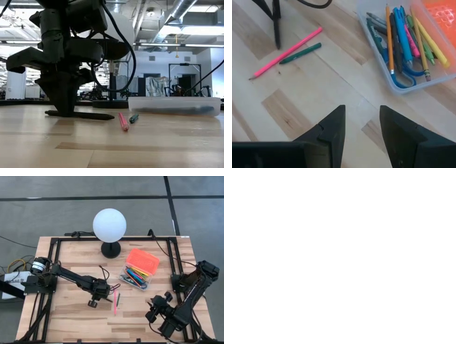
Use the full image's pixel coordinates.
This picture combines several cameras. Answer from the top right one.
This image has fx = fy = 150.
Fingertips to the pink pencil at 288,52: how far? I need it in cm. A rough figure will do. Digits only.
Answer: 24
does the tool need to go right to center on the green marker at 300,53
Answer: no
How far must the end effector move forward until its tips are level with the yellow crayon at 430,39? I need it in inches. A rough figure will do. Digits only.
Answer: 8
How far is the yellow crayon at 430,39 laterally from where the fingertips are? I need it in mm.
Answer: right: 147
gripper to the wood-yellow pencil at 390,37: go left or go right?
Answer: right
